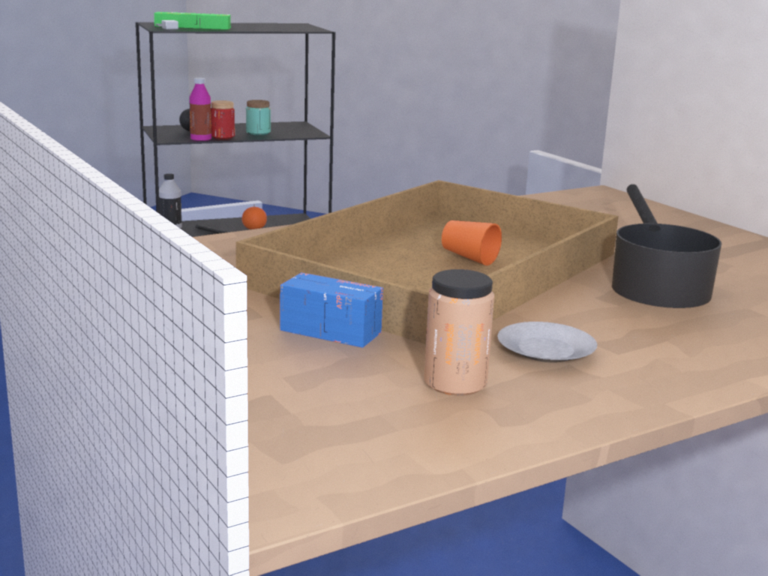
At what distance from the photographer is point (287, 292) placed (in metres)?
1.434

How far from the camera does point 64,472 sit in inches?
58.18

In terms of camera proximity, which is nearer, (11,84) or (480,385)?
(480,385)

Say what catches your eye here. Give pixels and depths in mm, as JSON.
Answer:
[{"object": "jar", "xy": [459, 331], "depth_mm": 1240}, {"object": "cup", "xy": [473, 240], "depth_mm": 1746}]

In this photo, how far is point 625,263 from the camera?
163.7 cm

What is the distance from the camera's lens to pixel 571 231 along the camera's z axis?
1.911m

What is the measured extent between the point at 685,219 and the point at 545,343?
33.26 inches

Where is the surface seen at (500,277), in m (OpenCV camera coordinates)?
(0.178, -0.017, 1.520)

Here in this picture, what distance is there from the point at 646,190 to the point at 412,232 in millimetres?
654

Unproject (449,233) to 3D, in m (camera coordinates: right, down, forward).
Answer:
(0.117, -0.097, 1.782)

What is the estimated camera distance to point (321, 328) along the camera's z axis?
56.25 inches

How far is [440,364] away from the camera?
1263mm

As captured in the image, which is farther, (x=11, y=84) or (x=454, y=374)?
(x=11, y=84)

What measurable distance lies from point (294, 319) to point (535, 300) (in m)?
0.418

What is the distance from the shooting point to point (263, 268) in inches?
62.56

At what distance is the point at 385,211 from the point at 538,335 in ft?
1.824

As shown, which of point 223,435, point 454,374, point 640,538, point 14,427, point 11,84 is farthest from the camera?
point 11,84

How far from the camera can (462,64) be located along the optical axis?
5018 mm
